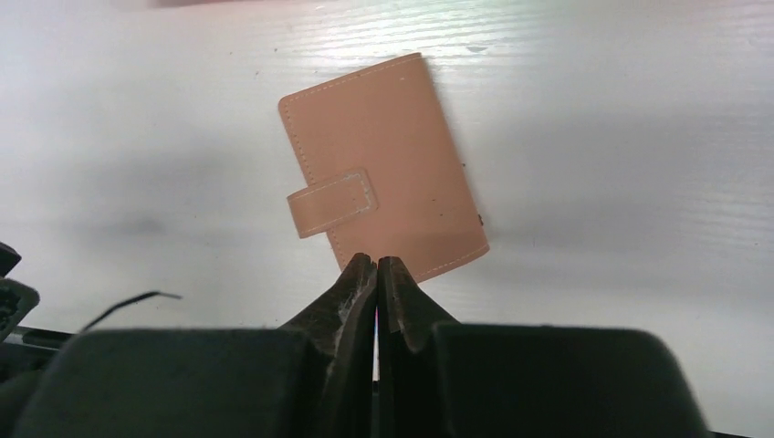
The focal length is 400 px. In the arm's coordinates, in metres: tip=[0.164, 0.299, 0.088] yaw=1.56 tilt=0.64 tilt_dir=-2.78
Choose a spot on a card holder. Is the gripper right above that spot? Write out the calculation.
Card holder: pixel (385, 198)
Where the gripper would land: (401, 232)
Offset right in the picture: about -0.007 m
Offset up in the picture: about 0.016 m
Picture right, in the arm's axes = (cos(yaw), sin(yaw)) = (cos(1.56), sin(1.56)) = (0.011, 1.000)
Picture up, in the arm's axes = (-sin(yaw), cos(yaw)) = (-1.000, 0.011)
Move = offset right * picture right + offset up * picture up = -0.007 * (0.011, 1.000) + 0.016 * (-1.000, 0.011) = (-0.016, -0.007) m
Goal = tip + move = (0.164, 0.299) + (-0.016, -0.007) = (0.148, 0.292) m
Length of the move = sqrt((-0.016)^2 + (-0.007)^2) = 0.017 m
Lined up (within 0.02 m)? 0.017 < 0.02, so yes
